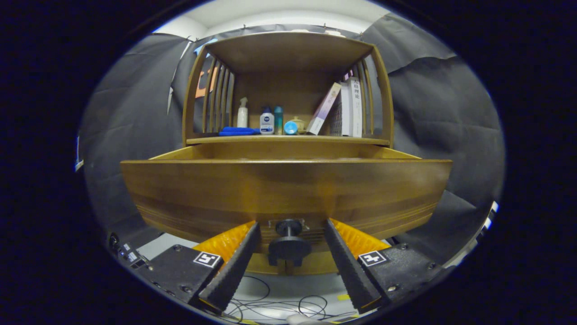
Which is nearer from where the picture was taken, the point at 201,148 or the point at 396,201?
the point at 396,201

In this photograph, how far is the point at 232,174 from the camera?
4.82 inches

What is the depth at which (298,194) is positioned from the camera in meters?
0.132

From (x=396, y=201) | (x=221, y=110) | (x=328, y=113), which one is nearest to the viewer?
(x=396, y=201)

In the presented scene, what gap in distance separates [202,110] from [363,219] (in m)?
1.140

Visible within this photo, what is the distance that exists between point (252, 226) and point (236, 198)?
35 mm

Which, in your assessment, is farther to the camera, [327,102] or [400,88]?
[400,88]

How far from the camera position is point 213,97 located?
1.377 ft

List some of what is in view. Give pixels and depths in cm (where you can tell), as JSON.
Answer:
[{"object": "small yellowish pot", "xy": [299, 124]}, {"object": "teal cylindrical bottle", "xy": [278, 119], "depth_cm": 61.2}, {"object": "round black drawer knob", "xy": [289, 242]}, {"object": "white pump bottle", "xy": [243, 113], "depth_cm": 58.2}, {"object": "pale purple book leaning rightward", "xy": [324, 109], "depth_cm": 46.0}, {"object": "flat blue folded cloth", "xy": [239, 131], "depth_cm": 50.5}]

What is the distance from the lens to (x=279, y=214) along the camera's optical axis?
139mm

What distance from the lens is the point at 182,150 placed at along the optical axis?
24.3 cm

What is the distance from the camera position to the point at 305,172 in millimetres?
125

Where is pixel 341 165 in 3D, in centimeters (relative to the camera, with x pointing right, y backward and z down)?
(4.3, -12.5, 0.1)

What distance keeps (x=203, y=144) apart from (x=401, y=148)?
41.37 inches

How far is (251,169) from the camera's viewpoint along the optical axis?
122mm

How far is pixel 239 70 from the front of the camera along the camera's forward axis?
1.650ft

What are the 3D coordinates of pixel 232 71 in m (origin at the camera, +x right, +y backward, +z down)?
(-0.284, -0.499, -0.500)

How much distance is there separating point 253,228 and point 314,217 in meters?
0.064
